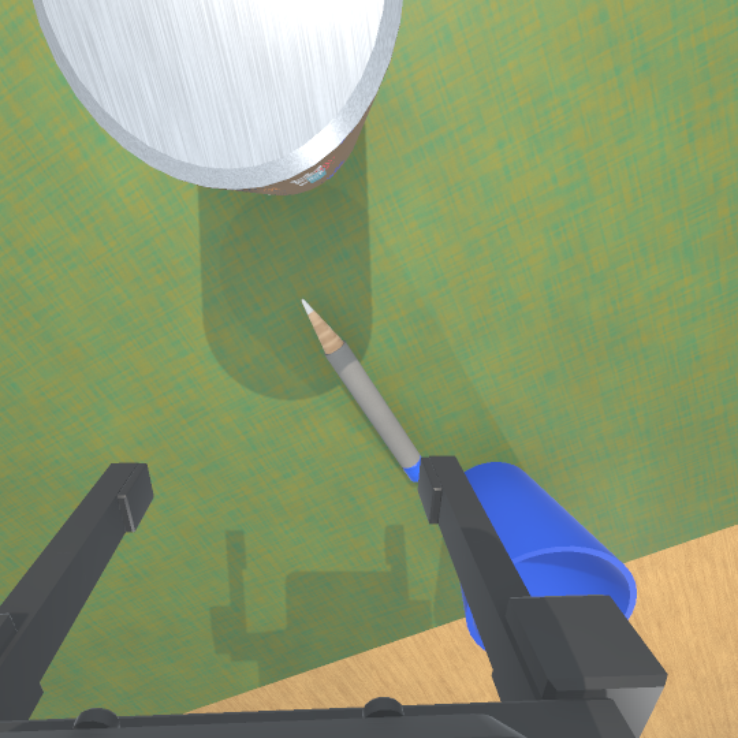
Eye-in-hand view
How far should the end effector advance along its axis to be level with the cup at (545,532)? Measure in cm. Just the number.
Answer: 4.2
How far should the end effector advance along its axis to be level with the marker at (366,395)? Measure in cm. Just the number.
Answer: 9.9
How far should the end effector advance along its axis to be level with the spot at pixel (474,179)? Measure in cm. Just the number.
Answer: 11.0
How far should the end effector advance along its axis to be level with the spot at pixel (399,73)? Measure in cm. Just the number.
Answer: 11.2
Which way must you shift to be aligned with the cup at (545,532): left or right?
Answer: right
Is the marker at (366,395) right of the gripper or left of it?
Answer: right
